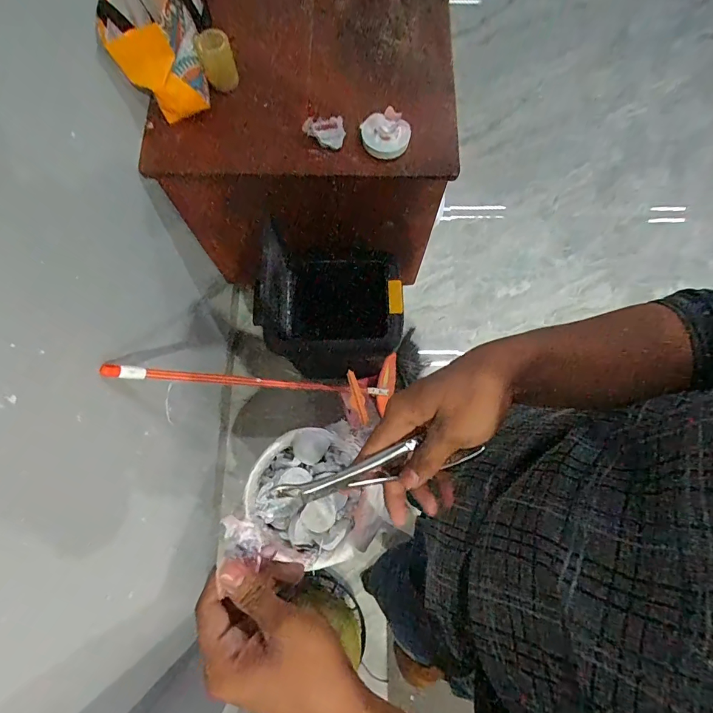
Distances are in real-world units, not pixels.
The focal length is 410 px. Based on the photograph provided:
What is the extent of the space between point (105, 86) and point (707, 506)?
998 mm

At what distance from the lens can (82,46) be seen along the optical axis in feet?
2.215

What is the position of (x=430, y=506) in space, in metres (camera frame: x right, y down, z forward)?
(0.063, 0.128, 0.352)

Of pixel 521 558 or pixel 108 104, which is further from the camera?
pixel 108 104

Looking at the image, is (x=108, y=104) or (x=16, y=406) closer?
(x=16, y=406)

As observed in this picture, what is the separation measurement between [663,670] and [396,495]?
0.646 ft

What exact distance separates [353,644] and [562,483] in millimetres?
986

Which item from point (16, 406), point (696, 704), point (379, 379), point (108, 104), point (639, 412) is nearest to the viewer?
point (696, 704)

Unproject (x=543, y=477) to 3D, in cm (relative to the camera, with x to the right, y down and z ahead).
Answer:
(15.8, 10.2, 34.9)

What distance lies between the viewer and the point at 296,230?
0.971 m

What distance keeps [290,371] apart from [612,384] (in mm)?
1237

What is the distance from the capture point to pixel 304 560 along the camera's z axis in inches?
38.38

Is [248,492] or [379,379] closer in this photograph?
[248,492]

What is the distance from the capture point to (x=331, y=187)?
2.934 feet

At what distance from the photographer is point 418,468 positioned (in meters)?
0.326

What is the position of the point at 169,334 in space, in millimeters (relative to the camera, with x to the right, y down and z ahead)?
(-445, -51, 981)

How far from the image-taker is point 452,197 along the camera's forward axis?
73.27 inches

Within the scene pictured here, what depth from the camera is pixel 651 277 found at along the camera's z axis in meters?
1.466

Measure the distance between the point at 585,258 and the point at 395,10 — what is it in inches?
41.39

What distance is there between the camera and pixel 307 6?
1114 millimetres

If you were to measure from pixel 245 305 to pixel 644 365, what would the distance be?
125.8cm

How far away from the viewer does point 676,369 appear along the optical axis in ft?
1.101

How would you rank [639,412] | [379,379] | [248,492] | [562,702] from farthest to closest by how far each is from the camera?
[379,379], [248,492], [639,412], [562,702]
